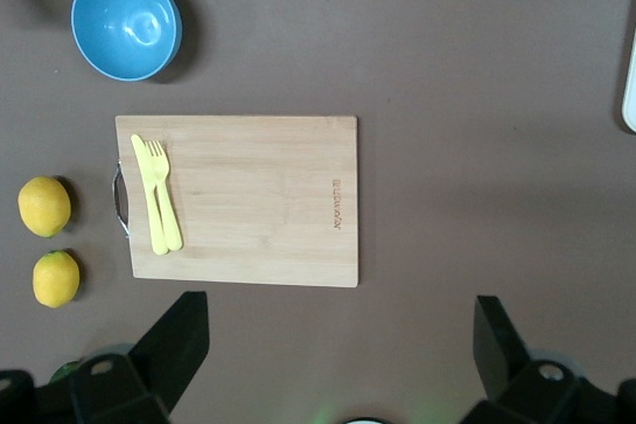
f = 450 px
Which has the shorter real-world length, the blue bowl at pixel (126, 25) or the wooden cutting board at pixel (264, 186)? blue bowl
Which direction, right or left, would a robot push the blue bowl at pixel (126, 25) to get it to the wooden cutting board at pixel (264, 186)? right
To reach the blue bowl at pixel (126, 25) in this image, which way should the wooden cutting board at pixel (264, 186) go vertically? up
